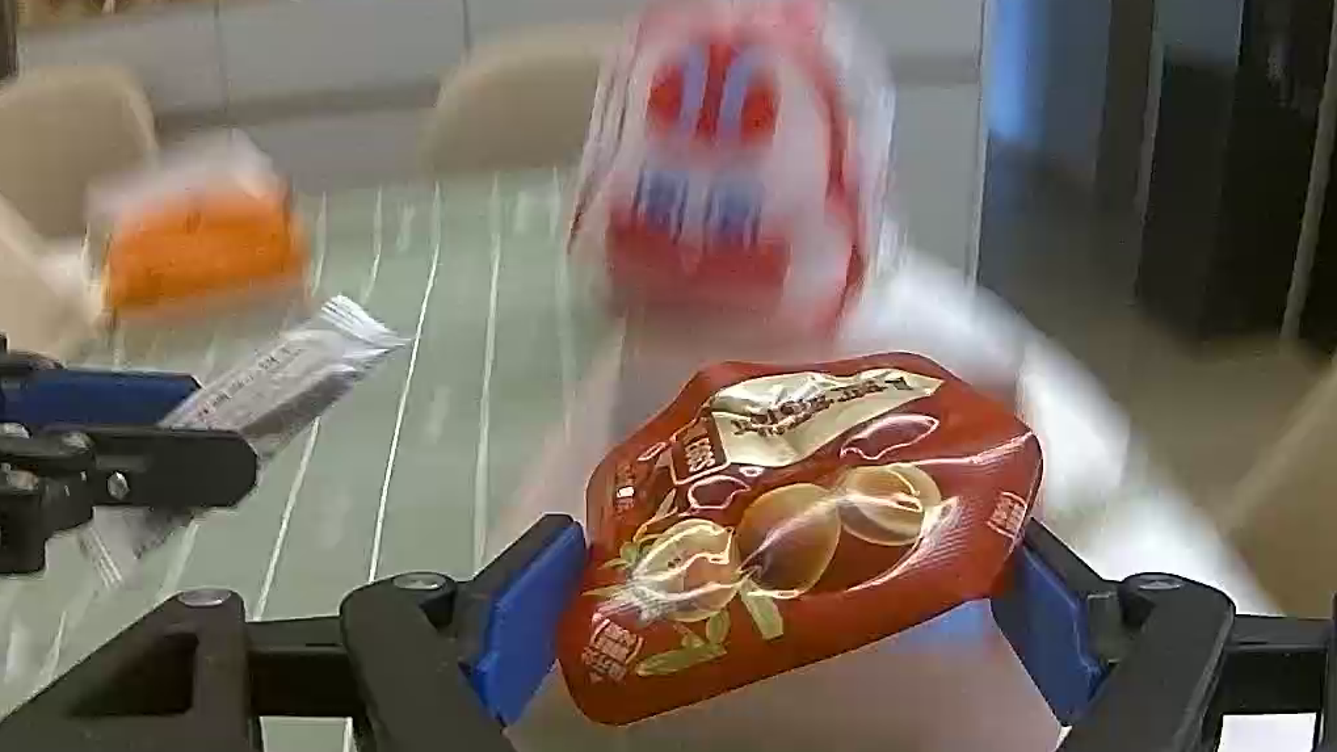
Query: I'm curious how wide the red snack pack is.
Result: 2.5 inches
